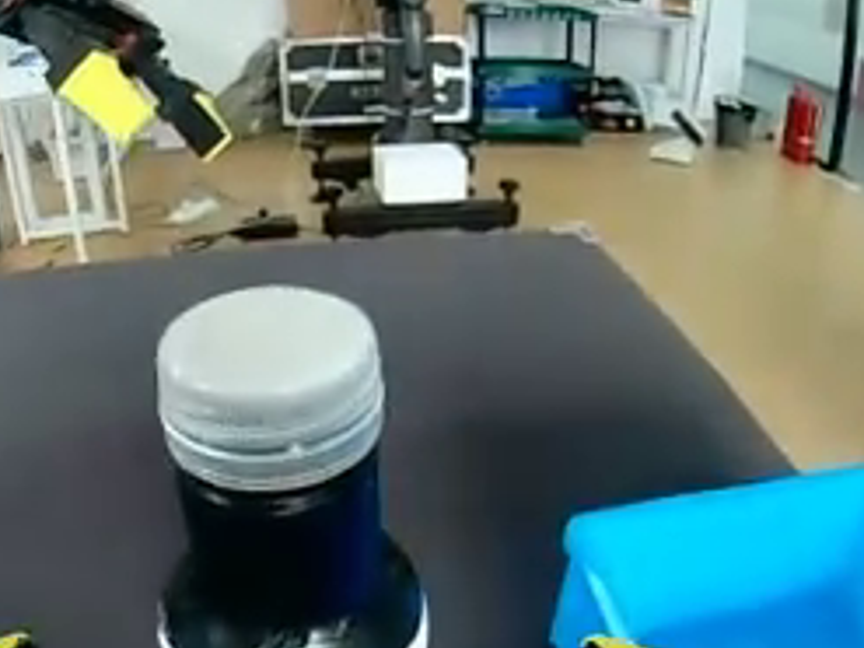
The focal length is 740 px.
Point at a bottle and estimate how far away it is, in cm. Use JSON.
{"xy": [292, 632], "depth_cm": 14.2}
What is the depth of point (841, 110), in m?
3.245
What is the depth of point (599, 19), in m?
3.822
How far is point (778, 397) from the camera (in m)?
1.727
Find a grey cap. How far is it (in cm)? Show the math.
Position in the image: (267, 376)
Endpoints: (159, 388), (383, 388)
Span in pixels = 383 - 159 = 224 px
Physical span: about 3.8 cm
Distance = focal length * physical span / span in pixels = 740 * 3.8 / 224 = 12.6 cm
